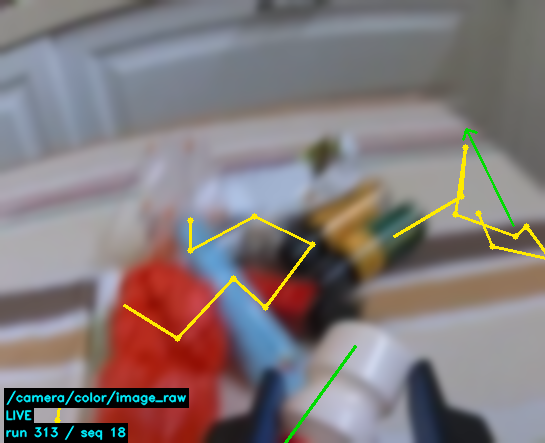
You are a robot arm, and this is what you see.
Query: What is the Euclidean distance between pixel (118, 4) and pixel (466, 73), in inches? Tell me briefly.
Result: About 24.7 in.
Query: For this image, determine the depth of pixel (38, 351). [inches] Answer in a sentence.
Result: I'd say 8.3 in.
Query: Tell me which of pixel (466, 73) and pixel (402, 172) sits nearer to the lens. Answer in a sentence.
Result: Pixel (402, 172) is nearer the lens.
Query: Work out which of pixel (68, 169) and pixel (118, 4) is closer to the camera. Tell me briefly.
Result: Should be pixel (68, 169).
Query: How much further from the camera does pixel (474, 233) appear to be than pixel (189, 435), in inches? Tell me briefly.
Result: Approximately 4.1 in.
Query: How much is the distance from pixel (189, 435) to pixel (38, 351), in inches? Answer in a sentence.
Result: It's about 4.9 in.
